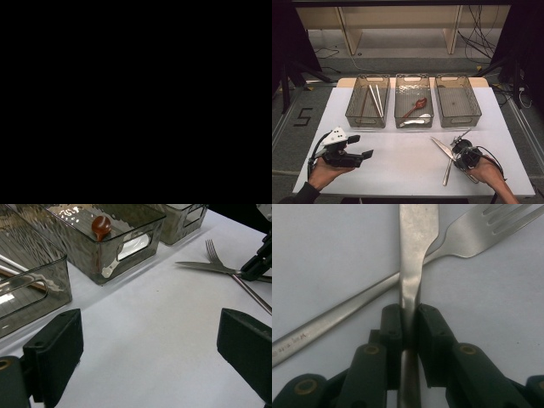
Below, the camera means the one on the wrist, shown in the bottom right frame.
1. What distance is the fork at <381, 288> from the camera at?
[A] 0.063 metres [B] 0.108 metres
B
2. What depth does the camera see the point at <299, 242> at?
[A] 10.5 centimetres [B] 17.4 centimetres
A
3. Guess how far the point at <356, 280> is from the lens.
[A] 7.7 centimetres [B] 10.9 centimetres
B
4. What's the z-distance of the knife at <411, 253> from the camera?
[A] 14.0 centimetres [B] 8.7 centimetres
B
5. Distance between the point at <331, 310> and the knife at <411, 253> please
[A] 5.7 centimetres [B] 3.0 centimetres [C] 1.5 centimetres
A
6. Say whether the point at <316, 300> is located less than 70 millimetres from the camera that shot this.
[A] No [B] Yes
A
